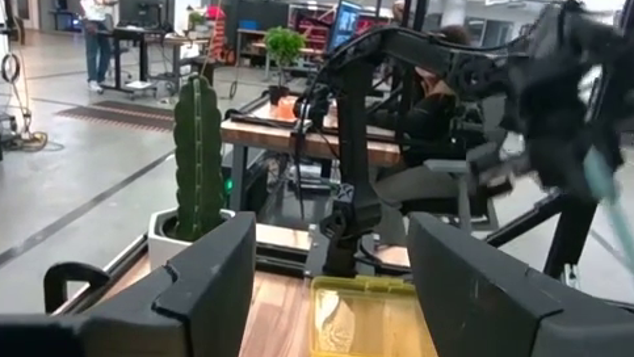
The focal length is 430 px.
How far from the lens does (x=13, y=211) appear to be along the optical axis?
8.776 feet

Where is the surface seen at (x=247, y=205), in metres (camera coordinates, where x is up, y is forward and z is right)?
(-0.145, 2.320, -0.383)

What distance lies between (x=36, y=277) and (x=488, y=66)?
2.329 meters

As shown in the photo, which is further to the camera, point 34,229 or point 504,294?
point 34,229

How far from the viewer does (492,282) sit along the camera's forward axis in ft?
0.231

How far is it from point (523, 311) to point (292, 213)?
2.775 metres

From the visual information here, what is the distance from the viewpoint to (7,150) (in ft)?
11.969

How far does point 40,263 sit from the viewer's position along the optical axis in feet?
7.244

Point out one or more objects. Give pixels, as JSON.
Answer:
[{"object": "pen", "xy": [616, 229]}]

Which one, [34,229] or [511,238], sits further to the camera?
[34,229]

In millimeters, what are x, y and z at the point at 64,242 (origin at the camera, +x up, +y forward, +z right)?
(-371, 2424, -1471)

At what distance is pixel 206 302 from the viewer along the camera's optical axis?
0.218ft

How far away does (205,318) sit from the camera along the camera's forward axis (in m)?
0.066

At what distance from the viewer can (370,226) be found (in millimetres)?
766

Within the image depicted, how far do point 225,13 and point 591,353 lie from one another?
19.286ft

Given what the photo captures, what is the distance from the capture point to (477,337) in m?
0.076

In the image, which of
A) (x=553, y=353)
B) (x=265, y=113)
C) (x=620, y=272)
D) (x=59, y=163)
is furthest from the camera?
(x=59, y=163)
